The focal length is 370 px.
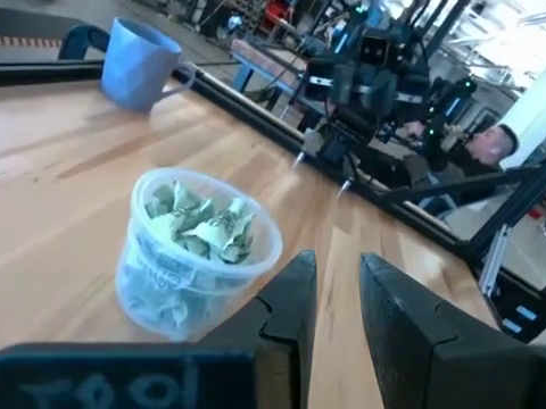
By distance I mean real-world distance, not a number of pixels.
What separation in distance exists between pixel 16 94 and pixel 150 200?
0.951 feet

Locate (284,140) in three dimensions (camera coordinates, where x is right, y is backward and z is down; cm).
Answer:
(2.6, -76.0, -13.2)

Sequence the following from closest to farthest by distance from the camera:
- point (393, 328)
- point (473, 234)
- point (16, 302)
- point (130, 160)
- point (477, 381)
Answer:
point (477, 381), point (393, 328), point (16, 302), point (130, 160), point (473, 234)

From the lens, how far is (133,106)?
53.5 cm

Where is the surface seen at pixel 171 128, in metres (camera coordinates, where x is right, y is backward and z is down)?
(-0.146, -0.552, -0.110)

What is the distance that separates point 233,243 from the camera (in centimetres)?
24.2

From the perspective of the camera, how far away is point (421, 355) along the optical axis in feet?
0.209

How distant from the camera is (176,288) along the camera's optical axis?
221mm

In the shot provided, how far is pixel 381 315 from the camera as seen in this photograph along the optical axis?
0.083m

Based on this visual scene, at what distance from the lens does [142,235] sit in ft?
0.712

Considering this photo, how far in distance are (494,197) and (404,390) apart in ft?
3.095

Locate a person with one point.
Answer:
[494, 142]

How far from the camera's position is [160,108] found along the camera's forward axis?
596mm

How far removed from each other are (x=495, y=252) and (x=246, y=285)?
0.697m

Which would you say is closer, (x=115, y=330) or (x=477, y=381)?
(x=477, y=381)

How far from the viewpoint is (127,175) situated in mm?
402

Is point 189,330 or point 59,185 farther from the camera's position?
point 59,185

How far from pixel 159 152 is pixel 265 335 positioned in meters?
0.448
